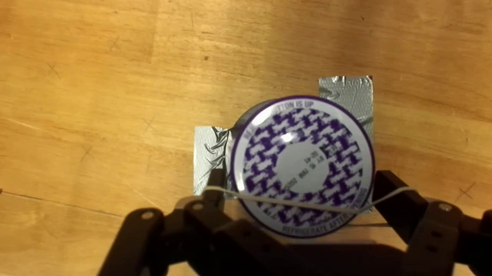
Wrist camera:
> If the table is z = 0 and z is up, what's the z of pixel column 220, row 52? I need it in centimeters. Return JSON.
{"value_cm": 0.0}
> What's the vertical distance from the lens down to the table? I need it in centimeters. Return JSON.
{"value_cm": 26.6}
